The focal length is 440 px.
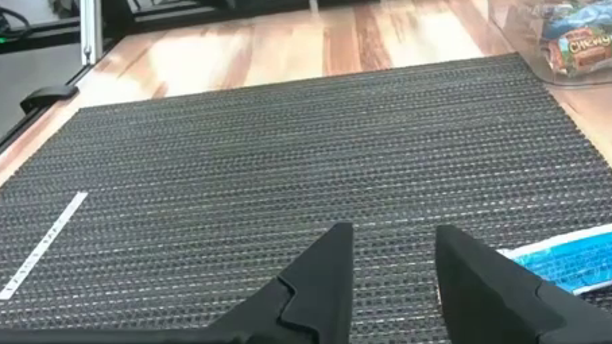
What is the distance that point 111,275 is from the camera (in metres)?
0.29

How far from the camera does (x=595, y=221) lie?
24.6 centimetres

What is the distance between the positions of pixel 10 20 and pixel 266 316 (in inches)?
37.32

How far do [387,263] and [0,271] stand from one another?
0.854ft

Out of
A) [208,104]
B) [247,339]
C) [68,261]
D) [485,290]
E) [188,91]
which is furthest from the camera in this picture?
[188,91]

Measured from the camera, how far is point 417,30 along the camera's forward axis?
0.54 m

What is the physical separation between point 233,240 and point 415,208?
12.2cm

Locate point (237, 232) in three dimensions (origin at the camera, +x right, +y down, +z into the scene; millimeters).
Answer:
(-45, 41, 303)

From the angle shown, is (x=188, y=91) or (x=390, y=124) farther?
(x=188, y=91)

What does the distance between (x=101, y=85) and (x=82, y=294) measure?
1.200ft

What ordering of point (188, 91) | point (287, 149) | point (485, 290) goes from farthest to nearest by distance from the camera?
point (188, 91)
point (287, 149)
point (485, 290)

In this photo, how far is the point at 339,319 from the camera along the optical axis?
7.9cm

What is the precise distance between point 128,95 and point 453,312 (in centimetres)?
52.1

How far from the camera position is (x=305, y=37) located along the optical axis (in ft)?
1.95

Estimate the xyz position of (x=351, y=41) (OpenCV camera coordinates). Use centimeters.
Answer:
(5.8, -16.6, 55.3)

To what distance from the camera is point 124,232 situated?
1.075 feet

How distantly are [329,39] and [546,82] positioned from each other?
0.28 meters

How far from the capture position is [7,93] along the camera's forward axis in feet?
2.01

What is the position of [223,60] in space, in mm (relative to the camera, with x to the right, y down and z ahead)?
(-104, -144, 577)

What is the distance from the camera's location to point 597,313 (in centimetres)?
5.9

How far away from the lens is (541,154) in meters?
0.30

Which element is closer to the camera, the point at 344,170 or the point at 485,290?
the point at 485,290

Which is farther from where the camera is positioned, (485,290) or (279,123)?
(279,123)
